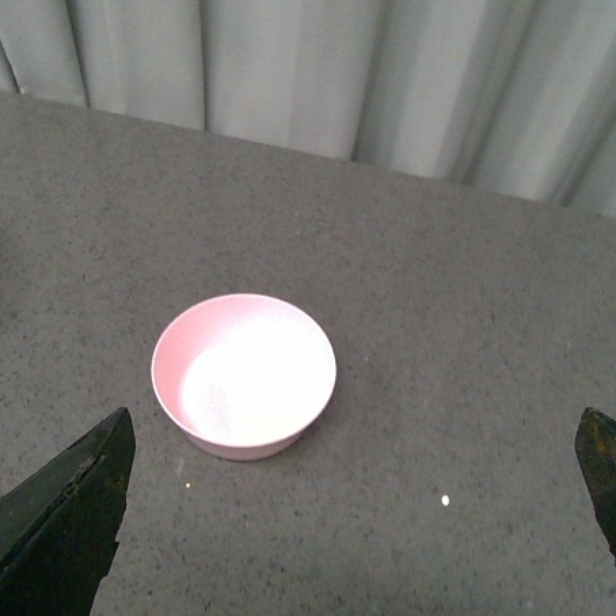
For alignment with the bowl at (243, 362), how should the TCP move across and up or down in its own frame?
left by 5.2 centimetres / down by 17.6 centimetres
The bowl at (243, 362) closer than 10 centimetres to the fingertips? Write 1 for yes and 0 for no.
0
